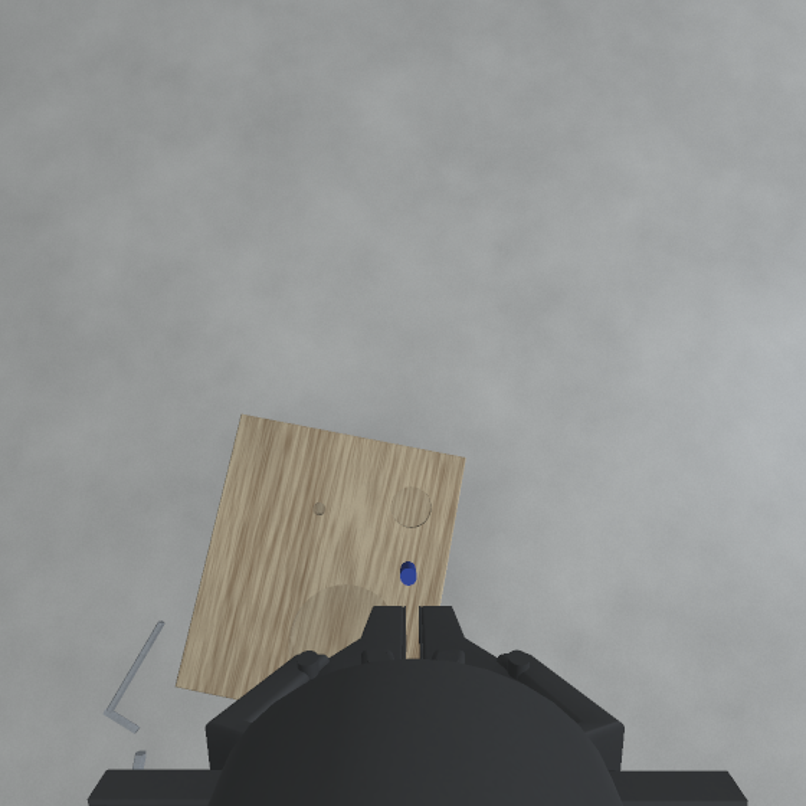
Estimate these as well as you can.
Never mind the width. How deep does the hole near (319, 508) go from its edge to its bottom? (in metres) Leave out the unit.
0.008
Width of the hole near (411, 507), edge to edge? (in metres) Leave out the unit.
0.015
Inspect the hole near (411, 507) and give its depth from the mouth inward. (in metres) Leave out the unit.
0.003
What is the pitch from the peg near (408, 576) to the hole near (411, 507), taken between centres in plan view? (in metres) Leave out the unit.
0.022
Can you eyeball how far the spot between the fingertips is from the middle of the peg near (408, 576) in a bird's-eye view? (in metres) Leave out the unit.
0.004
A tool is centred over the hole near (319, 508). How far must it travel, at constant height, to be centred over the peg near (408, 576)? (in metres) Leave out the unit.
0.039
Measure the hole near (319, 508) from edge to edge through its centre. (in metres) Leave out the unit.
0.005
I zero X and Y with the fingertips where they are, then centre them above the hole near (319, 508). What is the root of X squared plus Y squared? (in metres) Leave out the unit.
0.042
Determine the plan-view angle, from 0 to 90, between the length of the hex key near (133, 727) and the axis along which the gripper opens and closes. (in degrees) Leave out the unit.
61
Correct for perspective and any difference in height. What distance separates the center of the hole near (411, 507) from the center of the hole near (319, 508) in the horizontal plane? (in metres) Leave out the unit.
0.034
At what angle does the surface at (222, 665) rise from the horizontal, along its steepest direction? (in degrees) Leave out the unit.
0
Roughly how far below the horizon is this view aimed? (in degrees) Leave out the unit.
82
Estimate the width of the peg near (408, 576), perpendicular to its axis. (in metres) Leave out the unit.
0.006
